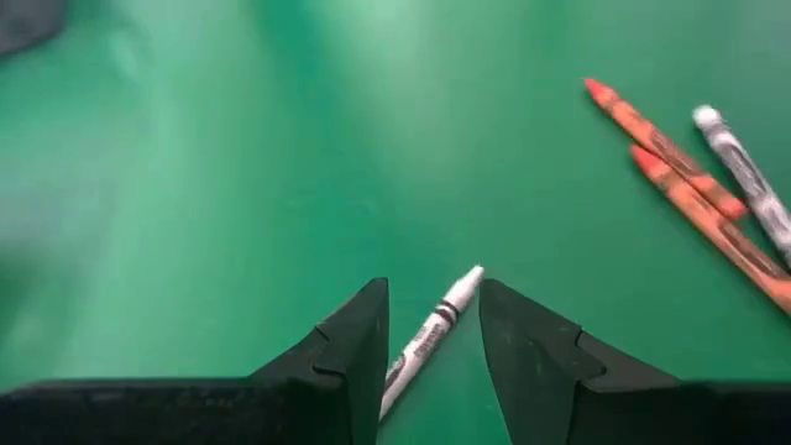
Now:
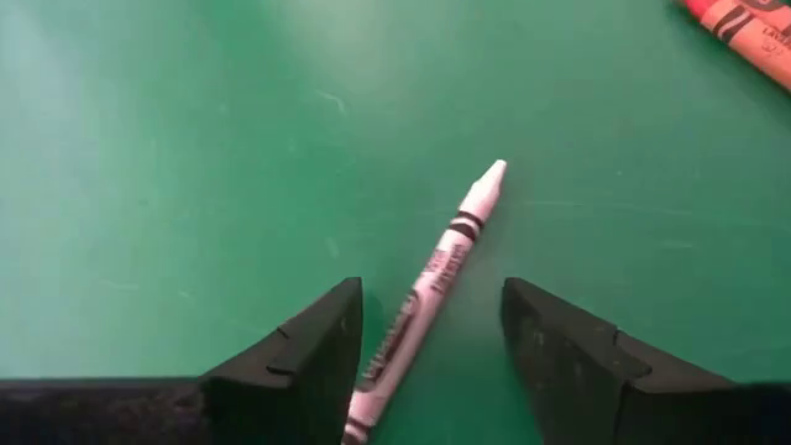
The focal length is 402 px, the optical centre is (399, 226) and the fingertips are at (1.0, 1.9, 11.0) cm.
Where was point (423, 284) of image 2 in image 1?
[408, 350]
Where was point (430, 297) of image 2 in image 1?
[412, 359]
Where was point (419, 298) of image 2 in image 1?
[404, 359]
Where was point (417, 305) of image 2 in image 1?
[402, 363]
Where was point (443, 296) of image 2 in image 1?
[422, 359]
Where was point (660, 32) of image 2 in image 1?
[617, 178]
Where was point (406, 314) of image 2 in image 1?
[394, 368]
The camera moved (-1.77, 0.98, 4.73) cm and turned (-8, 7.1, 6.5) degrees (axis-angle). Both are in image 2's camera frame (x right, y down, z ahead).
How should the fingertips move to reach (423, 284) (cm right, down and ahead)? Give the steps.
Match in image 1: (408, 350)
Lens distortion: small
Without the rotation = (408, 350) rotated by (8, -7.1, -6.5) degrees = (369, 292)
Shift in x = 369 - 423 = -54 px
Pixels from centre = 369 - 399 = -30 px
Depth = (focal length * move right - pixels from centre * move ahead) / shift = (402 * (-1.77) - (-30) * 4.73) / (-54) = (-711.54 - (-141.9)) / (-54) = -569.64 / (-54) = 10.5 cm
Right of the camera = (x - centre x) * depth / focal length = (423 - 399) * 10.5 / 402 = 0.6 cm
Down from the camera = (y - centre y) * depth / focal length = (284 - 226) * 10.5 / 402 = 1.5 cm
From the fingertips = (right, down, depth) - fingertips = (0.6, 1.5, 10.5) - (1.0, 1.9, 11.0) = (-0.4, -0.4, -0.5) cm
Would the fingertips close on that exact spot? yes
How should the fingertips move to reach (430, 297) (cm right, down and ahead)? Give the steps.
Match in image 1: (412, 359)
Lens distortion: small
Without the rotation = (412, 359) rotated by (8, -7.1, -6.5) degrees = (374, 300)
Shift in x = 374 - 430 = -56 px
Pixels from centre = 374 - 399 = -25 px
Depth = (focal length * move right - pixels from centre * move ahead) / shift = (402 * (-1.77) - (-25) * 4.73) / (-56) = (-711.54 - (-118.25)) / (-56) = -593.29 / (-56) = 10.6 cm
Right of the camera = (x - centre x) * depth / focal length = (430 - 399) * 10.6 / 402 = 0.8 cm
Down from the camera = (y - centre y) * depth / focal length = (297 - 226) * 10.6 / 402 = 1.9 cm
From the fingertips = (right, down, depth) - fingertips = (0.8, 1.9, 10.6) - (1.0, 1.9, 11.0) = (-0.2, 0.0, -0.4) cm
Would the fingertips close on that exact spot? yes
